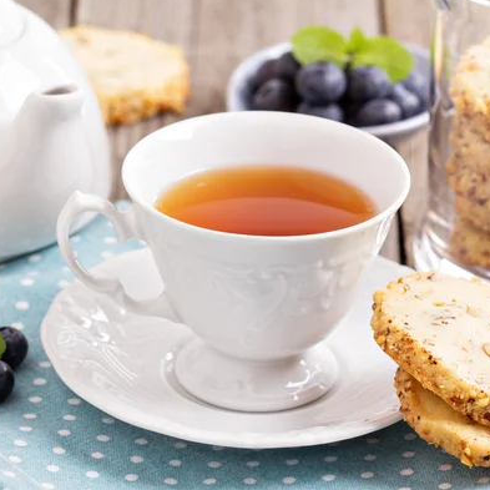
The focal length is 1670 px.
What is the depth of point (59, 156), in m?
0.688
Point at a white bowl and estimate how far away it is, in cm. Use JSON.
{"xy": [258, 57], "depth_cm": 87.5}
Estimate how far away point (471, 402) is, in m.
0.556
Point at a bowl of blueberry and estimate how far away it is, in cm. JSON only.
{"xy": [338, 81], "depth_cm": 82.0}
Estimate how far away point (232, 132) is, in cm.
63.0
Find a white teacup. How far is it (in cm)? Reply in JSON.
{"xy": [249, 272], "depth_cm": 56.7}
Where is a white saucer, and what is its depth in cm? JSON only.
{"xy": [156, 393], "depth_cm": 60.2}
